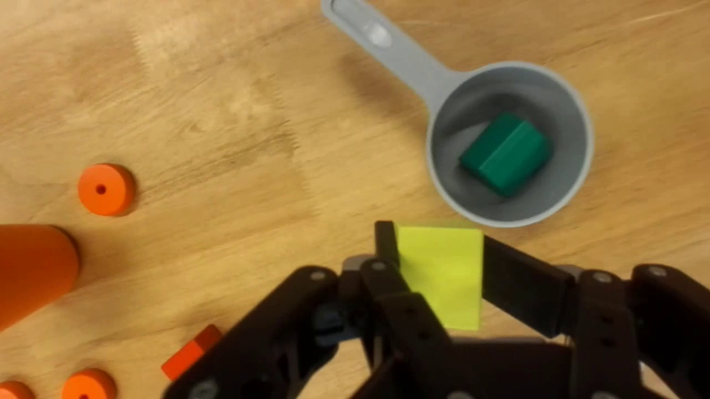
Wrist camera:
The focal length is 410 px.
**Question:** Starting a slow upward pan at the bottom of the picture, which would a viewer see before the other: the green block at (x=505, y=155) or the yellow block at (x=441, y=275)?
**Answer:** the yellow block

**Question:** Would the green block at (x=505, y=155) sit on the right once the photo is rotated through 180 degrees?
**Answer:** no

**Question:** Does `assert z(the yellow block at (x=441, y=275)) <= z(the green block at (x=505, y=155))` pass, with z the distance along the camera's optical axis?
**Answer:** yes

**Question:** If the yellow block at (x=441, y=275) and the green block at (x=505, y=155) swapped places, would the yellow block at (x=441, y=275) look smaller to the camera afterward?
**Answer:** yes

